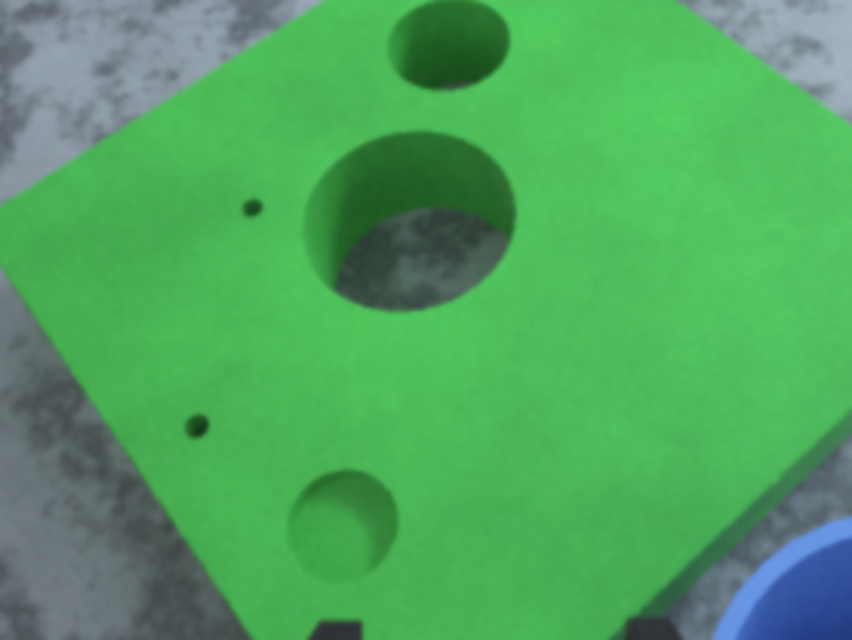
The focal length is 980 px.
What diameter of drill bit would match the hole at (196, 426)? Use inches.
0.2

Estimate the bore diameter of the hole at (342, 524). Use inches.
1.0

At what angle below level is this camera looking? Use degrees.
61

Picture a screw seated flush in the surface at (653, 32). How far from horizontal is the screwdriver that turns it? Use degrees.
90

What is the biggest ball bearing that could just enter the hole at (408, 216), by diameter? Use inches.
2.2

